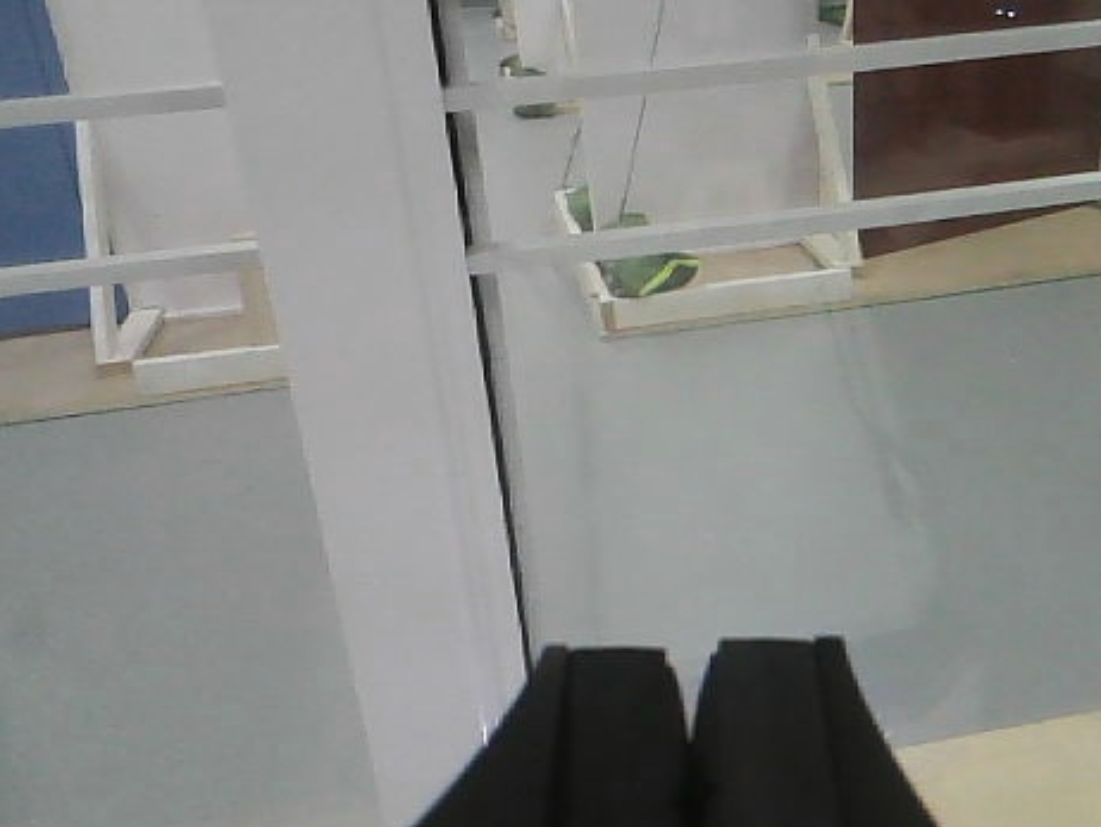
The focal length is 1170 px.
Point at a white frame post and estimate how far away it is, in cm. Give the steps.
Location: (372, 361)
Edges: (287, 372), (475, 329)
Span in the image = √((475 - 287)² + (372 - 329)²) = 193 px
True span ≈ 7.5 cm
Distance from the camera = focal length × true span / span in the image = 1170 × 7.5 / 193 = 45.5 cm
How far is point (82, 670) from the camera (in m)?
0.541
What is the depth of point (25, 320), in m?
0.491
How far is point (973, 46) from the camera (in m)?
0.471
